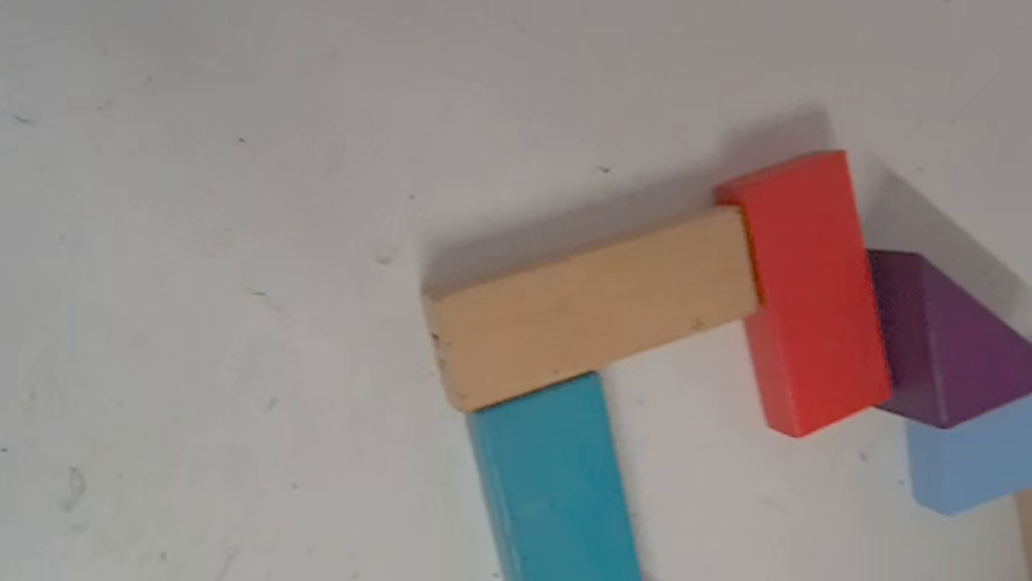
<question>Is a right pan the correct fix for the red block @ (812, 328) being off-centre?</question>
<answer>yes</answer>
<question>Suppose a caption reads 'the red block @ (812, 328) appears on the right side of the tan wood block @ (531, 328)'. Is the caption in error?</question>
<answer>no</answer>
